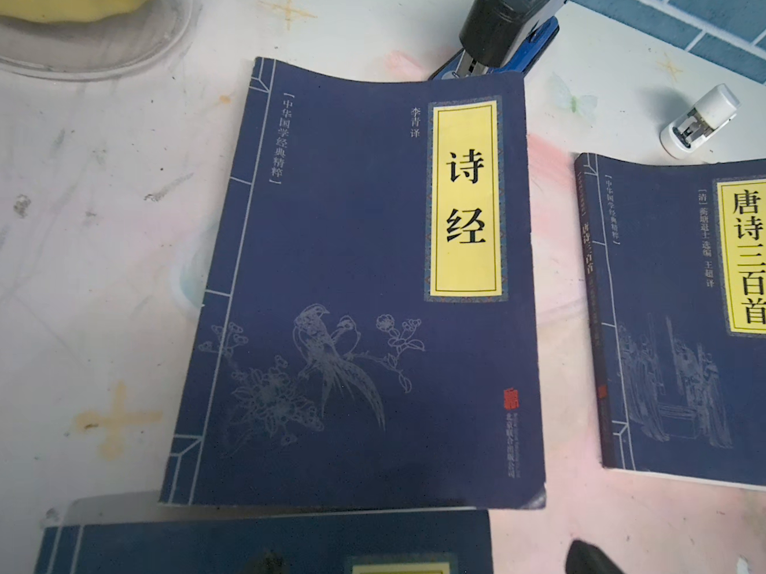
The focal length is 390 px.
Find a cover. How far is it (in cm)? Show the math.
Pixel: (363, 382)
Edges: (208, 281), (533, 288)
Size in pixels = √((533 - 208)² + (288 - 281)²) = 325 px
Physical size ≈ 12.6 cm
Distance = focal length · physical size / size in pixels = 390 · 12.6 / 325 = 15.1 cm
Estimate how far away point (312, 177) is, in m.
0.169
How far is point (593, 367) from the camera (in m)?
0.202
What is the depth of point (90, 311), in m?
0.137
